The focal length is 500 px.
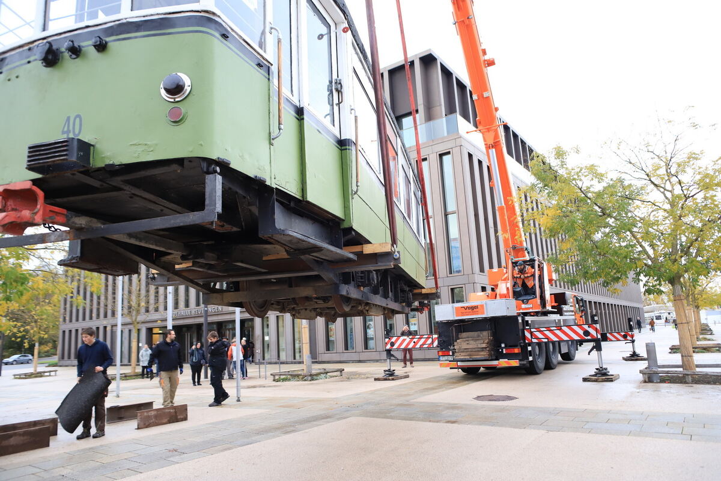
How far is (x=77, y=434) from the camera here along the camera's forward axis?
799 centimetres

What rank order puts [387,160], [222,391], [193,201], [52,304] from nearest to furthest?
1. [193,201]
2. [387,160]
3. [222,391]
4. [52,304]

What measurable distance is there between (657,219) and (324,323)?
18.6 m

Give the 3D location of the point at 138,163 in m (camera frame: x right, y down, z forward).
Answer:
(-1.43, -0.50, 3.21)

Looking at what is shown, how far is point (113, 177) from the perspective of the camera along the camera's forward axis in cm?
322

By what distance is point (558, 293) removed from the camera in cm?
1698

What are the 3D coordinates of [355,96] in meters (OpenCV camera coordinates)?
(-0.05, -1.54, 5.32)

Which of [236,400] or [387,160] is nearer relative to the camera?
[387,160]

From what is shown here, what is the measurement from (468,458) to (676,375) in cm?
793

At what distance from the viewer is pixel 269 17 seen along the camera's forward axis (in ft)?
12.7

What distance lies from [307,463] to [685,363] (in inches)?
390

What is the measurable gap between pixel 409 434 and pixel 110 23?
18.7ft

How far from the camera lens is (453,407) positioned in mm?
8625

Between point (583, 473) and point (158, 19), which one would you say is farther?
point (583, 473)

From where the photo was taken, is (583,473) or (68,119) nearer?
(68,119)

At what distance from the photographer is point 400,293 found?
32.7ft

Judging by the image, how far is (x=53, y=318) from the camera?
2839 cm

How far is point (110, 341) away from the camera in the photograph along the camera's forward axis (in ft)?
130

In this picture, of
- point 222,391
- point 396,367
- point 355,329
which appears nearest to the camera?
point 222,391

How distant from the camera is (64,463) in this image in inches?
237

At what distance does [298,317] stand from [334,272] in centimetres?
329

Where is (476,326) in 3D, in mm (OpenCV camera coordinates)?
(3121, 2310, 13422)

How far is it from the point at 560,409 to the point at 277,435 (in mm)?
4461
